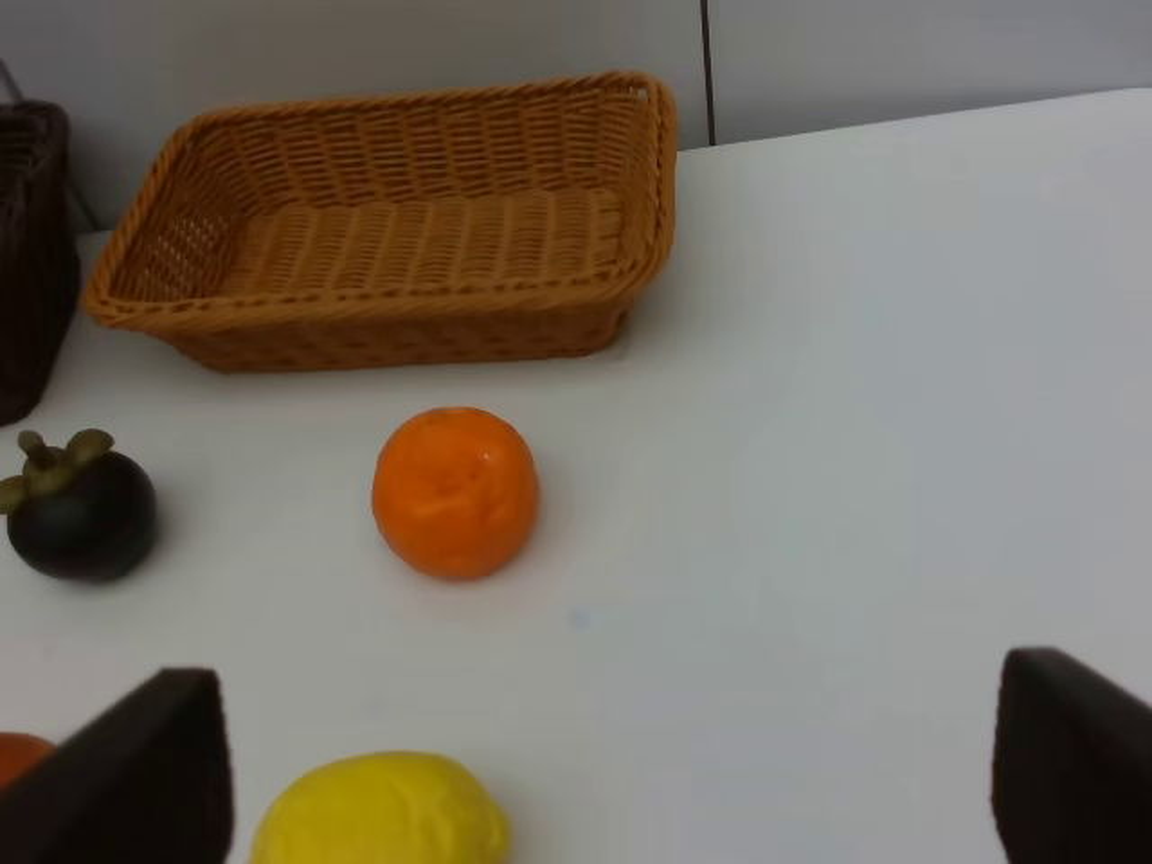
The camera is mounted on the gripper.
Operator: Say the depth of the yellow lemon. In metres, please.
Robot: 0.345 meters
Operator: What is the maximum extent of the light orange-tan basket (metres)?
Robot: 0.284 meters
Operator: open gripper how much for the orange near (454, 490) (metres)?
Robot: 0.068 meters
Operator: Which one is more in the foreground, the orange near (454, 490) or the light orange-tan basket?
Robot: the orange
